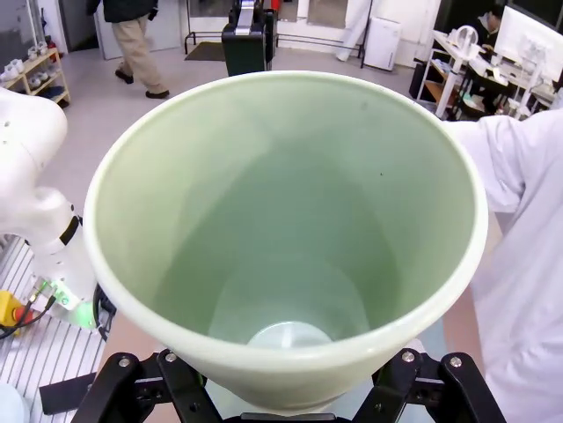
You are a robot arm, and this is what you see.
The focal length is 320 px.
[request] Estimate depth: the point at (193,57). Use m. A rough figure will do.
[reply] 3.2 m
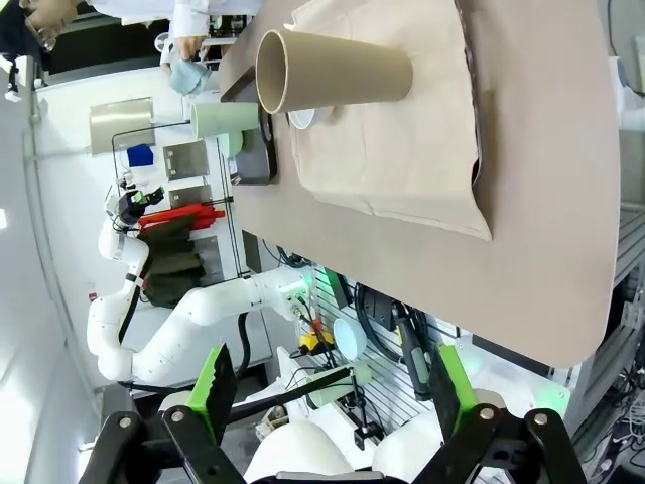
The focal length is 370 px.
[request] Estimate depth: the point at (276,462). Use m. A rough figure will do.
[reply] 0.4 m
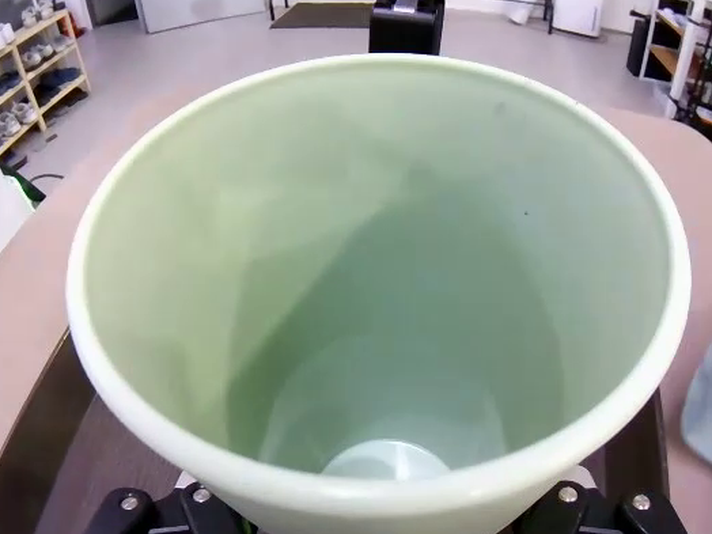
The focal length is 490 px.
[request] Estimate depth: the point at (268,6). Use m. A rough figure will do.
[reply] 3.5 m
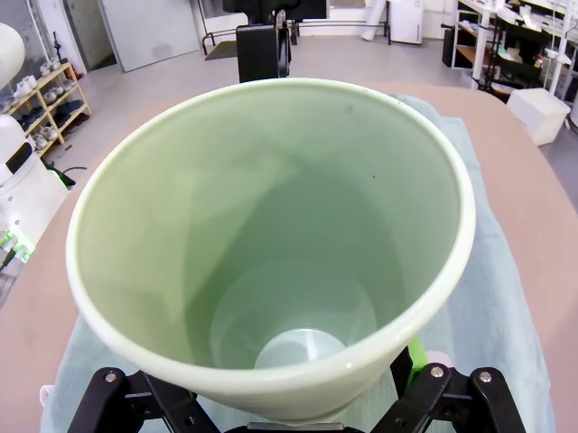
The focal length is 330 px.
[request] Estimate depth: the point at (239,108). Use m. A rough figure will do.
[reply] 0.1 m
